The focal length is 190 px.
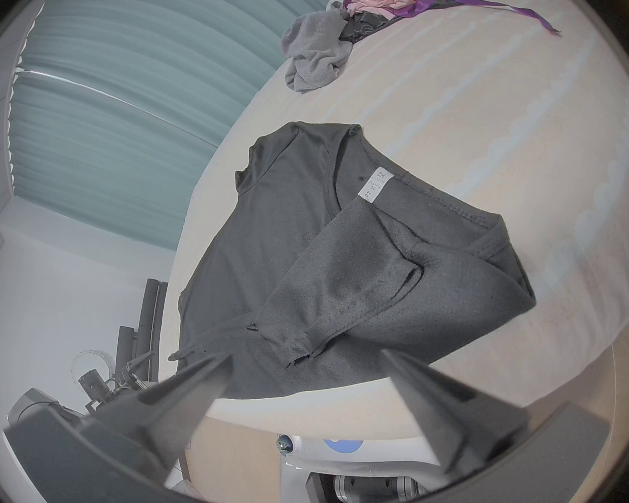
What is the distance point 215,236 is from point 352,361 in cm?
39.6

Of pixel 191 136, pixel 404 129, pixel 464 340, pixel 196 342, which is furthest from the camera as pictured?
pixel 191 136

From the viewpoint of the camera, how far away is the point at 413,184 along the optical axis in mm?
133

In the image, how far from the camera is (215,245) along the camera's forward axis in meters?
0.378

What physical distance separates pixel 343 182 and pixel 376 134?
0.065 m

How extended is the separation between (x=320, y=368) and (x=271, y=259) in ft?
0.443

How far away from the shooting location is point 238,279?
262 mm

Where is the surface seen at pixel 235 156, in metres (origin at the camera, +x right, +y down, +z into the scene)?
(-0.267, -0.330, 0.577)

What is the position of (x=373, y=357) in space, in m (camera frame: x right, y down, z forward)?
(0.038, 0.066, 0.107)

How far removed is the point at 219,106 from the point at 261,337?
1.681 meters

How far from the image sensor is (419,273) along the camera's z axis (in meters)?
0.108

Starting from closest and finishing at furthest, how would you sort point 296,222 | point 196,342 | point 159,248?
point 296,222 → point 196,342 → point 159,248

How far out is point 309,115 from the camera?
285mm

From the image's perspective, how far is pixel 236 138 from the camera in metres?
0.728

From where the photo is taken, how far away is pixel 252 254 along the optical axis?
25.5cm

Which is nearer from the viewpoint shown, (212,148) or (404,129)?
(404,129)

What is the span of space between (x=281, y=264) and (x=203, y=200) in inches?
29.72

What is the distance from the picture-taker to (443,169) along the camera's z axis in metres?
0.119

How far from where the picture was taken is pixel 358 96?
0.213 metres

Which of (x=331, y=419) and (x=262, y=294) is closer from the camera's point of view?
(x=331, y=419)

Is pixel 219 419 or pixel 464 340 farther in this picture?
pixel 219 419

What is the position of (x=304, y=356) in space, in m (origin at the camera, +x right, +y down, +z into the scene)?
(-0.007, 0.083, 0.137)

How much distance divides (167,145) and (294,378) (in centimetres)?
194.2
